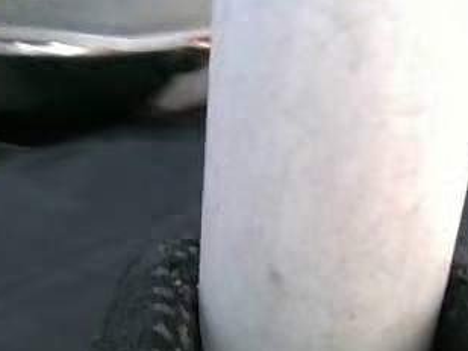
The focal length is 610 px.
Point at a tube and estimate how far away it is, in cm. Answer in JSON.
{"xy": [344, 117], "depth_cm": 6.0}
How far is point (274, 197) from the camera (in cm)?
6.4
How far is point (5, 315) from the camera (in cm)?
34.8
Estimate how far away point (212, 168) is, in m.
0.070
